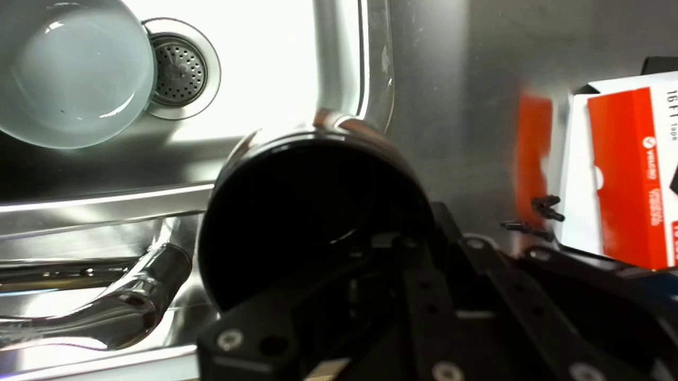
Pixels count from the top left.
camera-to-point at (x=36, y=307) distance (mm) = 319
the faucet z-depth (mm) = 278
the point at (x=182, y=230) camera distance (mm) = 369
